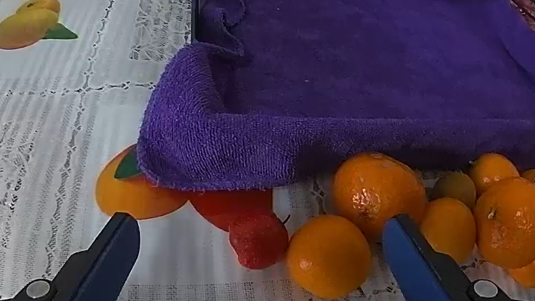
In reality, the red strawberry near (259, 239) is 2.1 cm wide.
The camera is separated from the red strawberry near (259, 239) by 12.3 cm.
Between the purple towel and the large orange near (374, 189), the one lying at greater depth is the purple towel.
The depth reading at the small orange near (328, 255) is 11.8 cm.
